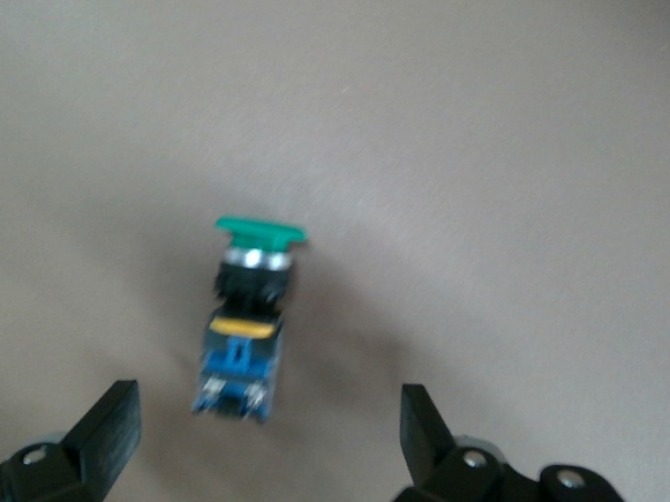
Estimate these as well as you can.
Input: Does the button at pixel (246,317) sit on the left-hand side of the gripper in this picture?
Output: Yes.
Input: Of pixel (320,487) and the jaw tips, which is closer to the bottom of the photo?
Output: Pixel (320,487) is closer to the bottom edge than the jaw tips.
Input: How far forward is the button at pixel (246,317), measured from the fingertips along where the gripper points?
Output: I'd say 0.013m.
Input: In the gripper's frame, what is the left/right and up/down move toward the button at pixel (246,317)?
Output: The gripper should go 0.012m left and 0.025m up.
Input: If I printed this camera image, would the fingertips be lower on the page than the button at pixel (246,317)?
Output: Yes.
